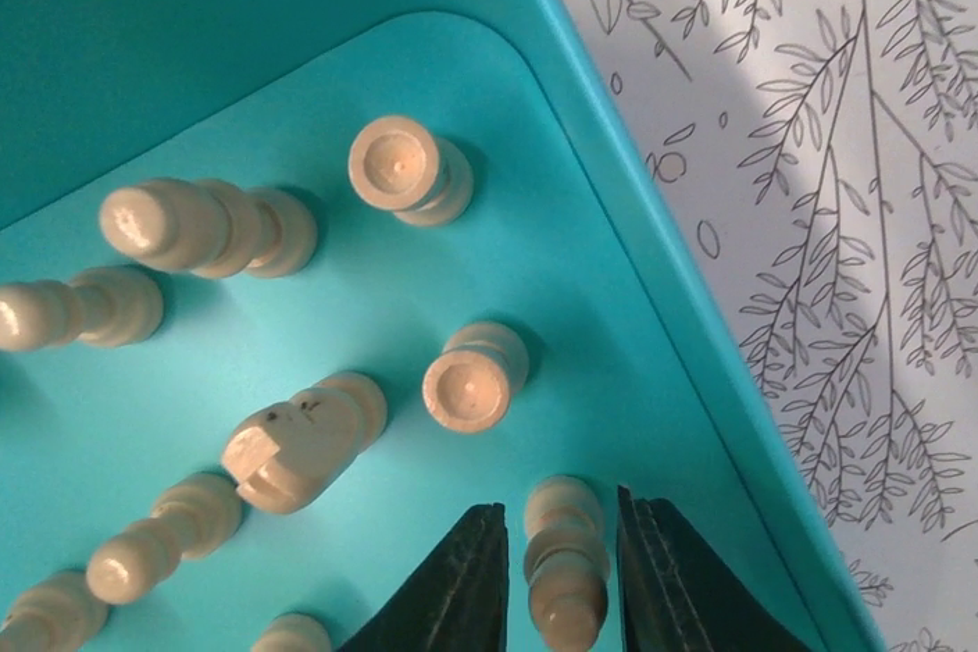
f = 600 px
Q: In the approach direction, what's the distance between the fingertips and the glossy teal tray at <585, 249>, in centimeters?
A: 4
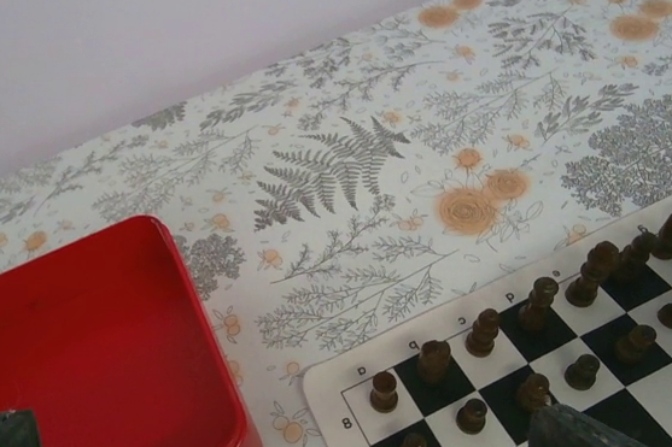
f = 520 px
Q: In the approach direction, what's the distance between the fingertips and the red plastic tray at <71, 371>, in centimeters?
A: 22
